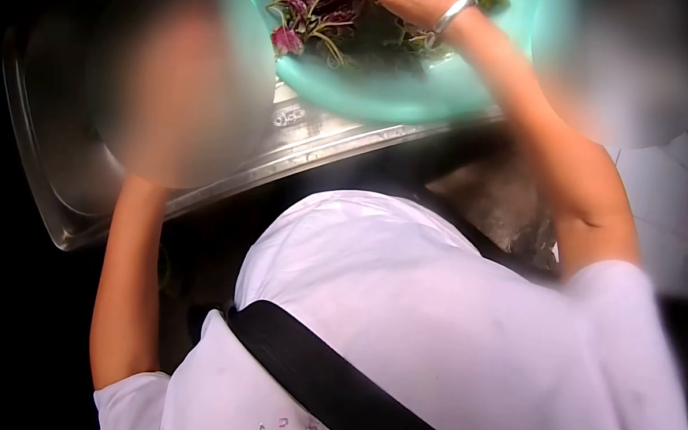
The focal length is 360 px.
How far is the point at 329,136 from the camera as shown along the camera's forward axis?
392 millimetres

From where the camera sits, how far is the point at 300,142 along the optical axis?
0.393m

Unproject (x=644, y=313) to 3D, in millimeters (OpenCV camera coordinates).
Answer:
(189, 58, 158)

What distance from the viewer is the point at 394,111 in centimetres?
37.9

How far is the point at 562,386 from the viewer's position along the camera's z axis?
130mm

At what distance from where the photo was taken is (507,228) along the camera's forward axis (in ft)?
1.987

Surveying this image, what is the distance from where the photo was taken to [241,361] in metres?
0.164

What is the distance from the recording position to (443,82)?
0.402m

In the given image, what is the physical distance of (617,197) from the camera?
22.5 centimetres

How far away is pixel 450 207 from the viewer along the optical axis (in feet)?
2.840

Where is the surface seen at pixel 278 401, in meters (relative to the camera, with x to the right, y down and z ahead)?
(-0.032, 0.081, 0.141)
